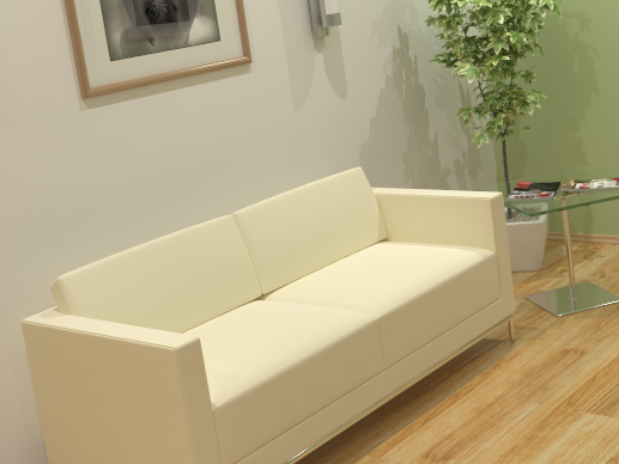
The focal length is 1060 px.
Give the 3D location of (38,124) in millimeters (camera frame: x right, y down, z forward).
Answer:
(-1077, -431, 4324)

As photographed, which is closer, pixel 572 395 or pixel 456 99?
pixel 572 395

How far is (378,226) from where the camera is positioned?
17.5 ft

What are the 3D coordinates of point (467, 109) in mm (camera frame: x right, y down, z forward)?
(930, -722, 6174)

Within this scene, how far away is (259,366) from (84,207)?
3.71ft

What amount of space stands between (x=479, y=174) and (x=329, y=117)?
1.51m

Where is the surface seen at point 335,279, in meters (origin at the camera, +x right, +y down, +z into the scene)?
(0.12, 0.21, 4.79)

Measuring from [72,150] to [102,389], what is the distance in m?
1.09

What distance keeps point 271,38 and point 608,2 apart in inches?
83.7

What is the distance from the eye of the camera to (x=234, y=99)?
5108 millimetres

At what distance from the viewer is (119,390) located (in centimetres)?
380

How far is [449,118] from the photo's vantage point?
647cm

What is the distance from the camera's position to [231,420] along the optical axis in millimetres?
3740

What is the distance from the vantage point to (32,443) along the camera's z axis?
14.5 ft

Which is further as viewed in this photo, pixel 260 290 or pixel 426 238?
pixel 426 238

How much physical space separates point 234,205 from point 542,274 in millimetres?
1986

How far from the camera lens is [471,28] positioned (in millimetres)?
6599

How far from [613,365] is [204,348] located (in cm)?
184

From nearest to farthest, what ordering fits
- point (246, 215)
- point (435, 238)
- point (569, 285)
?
point (246, 215)
point (435, 238)
point (569, 285)

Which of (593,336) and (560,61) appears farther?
(560,61)

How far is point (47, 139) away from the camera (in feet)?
14.3

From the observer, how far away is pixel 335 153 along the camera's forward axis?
569 centimetres

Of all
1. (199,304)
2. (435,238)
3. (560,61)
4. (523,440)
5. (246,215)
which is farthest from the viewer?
(560,61)
